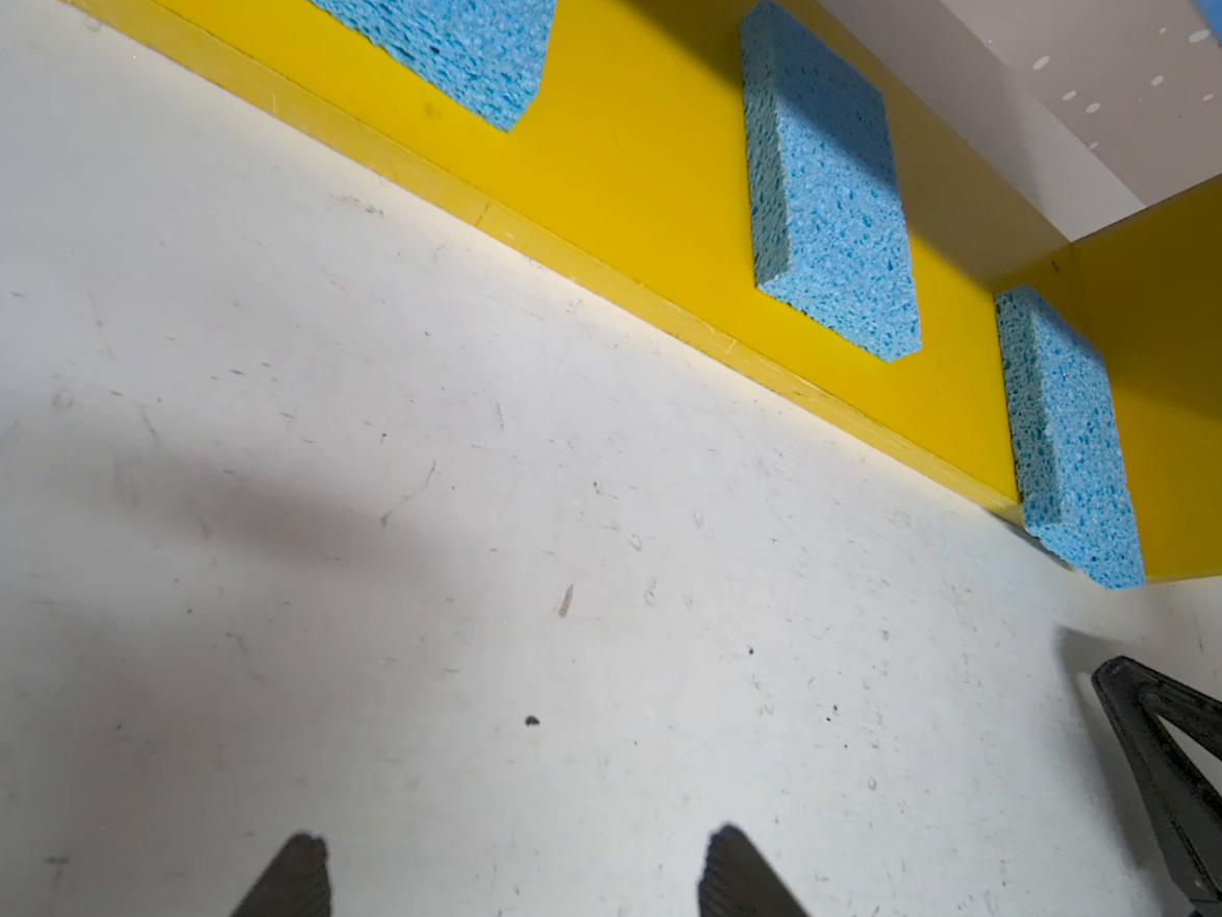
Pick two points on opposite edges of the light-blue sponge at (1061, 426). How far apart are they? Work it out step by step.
True size ≈ 12.8 cm
Endpoints: (1036, 291), (1090, 576)
Apparent size = √((1090 − 1036)² + (576 − 291)²) = 290 px
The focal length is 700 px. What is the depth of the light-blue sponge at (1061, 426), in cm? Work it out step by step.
Depth = focal length × true size ÷ apparent size = 700 × 12.8 ÷ 290 = 30.9 cm
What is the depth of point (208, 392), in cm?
14.5
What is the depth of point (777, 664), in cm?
21.4
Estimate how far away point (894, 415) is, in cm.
26.6
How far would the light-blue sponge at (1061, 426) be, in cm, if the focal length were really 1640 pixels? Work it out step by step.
Depth = focal length × true size ÷ apparent size = 1640 × 12.8 ÷ 290 = 72.4 cm
